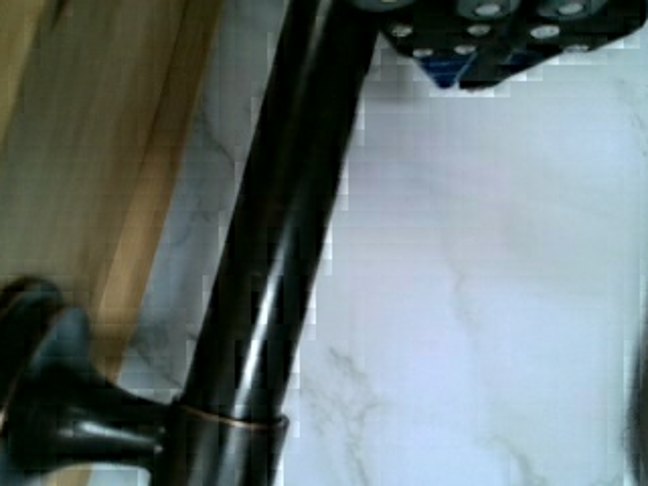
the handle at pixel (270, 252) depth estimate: 0.115 metres
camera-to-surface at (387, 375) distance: 0.223 metres
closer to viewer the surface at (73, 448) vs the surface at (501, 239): The surface at (73, 448)
